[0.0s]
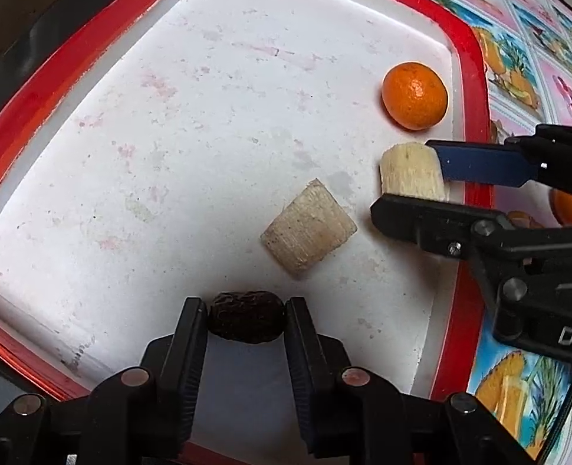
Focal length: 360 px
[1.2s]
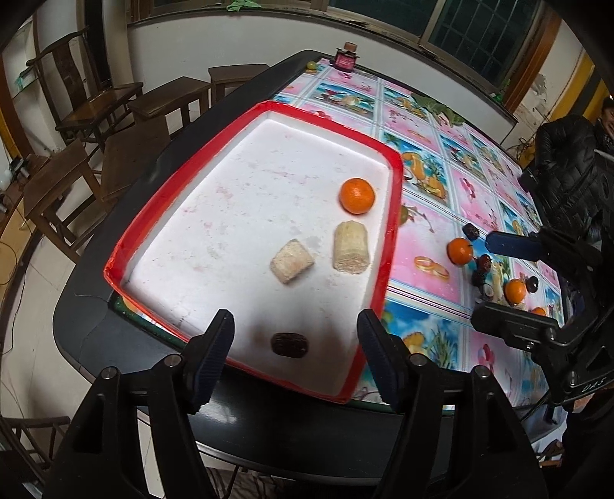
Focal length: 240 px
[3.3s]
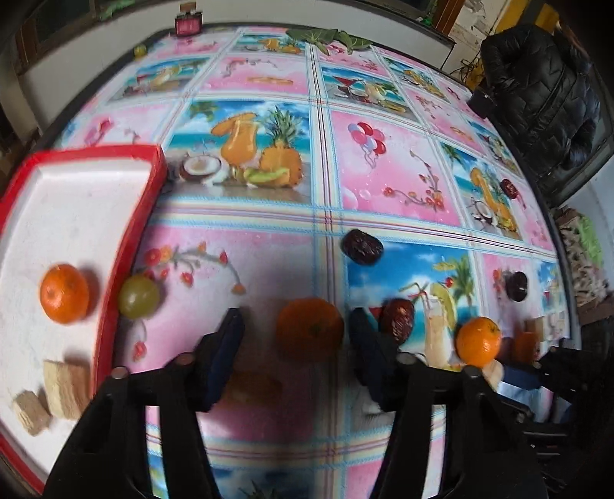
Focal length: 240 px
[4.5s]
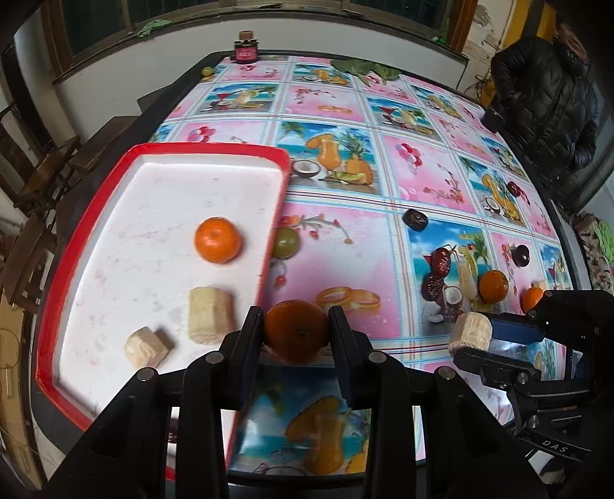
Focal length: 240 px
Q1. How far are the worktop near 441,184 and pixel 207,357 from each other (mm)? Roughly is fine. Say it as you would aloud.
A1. three hundred twenty-three millimetres

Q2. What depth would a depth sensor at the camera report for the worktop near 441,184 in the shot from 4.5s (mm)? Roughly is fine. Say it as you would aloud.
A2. two hundred sixty-five millimetres

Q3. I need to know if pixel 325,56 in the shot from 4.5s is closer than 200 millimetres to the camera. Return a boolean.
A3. false

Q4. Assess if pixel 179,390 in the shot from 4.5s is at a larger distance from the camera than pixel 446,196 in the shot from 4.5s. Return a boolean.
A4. false

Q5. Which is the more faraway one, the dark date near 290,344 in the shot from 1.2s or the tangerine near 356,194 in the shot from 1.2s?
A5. the tangerine

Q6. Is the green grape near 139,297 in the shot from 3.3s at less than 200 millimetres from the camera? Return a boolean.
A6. true

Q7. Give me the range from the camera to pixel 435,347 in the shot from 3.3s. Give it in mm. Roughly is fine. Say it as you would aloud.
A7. one hundred thirty-five millimetres

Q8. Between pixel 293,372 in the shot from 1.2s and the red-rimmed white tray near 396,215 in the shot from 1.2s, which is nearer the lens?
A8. pixel 293,372 in the shot from 1.2s

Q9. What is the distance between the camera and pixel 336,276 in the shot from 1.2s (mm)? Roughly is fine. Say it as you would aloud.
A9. two hundred two millimetres

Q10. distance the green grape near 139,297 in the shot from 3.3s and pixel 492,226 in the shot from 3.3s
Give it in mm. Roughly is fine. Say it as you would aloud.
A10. three hundred twenty-two millimetres

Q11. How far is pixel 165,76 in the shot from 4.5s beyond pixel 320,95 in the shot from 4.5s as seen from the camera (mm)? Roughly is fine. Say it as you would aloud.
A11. six hundred eighteen millimetres

